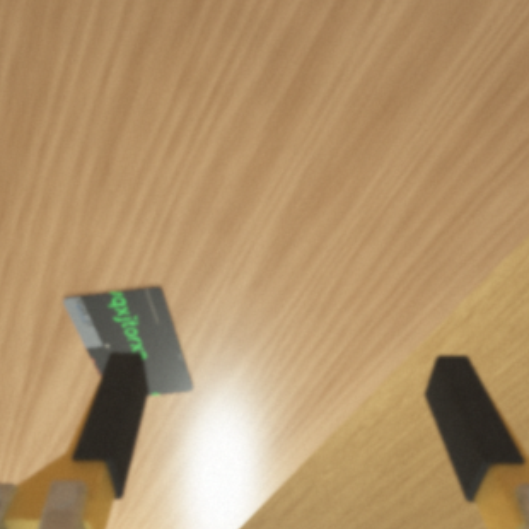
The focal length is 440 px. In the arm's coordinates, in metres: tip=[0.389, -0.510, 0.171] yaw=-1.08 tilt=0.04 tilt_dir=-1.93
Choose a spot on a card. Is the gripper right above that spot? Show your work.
Card: at (133, 331)
Going straight down, the gripper lands at: (268, 203)
Gap right in the image ~ -0.073 m
Gap up in the image ~ -0.082 m
Image right, in the arm's axes = (cos(yaw), sin(yaw)) = (cos(-1.08), sin(-1.08)) = (0.471, -0.882)
Image up, in the arm's axes = (-sin(yaw), cos(yaw)) = (0.882, 0.471)
Move = gap right * image right + gap up * image up = -0.073 * (0.471, -0.882) + (-0.082) * (0.882, 0.471) = (-0.107, 0.026) m
Target = tip + move = (0.389, -0.510) + (-0.107, 0.026) = (0.282, -0.484) m
Distance to move = sqrt((-0.107)**2 + 0.026**2) = 0.110 m
Lined up (within 0.02 m)? 0.110 >= 0.02, so no
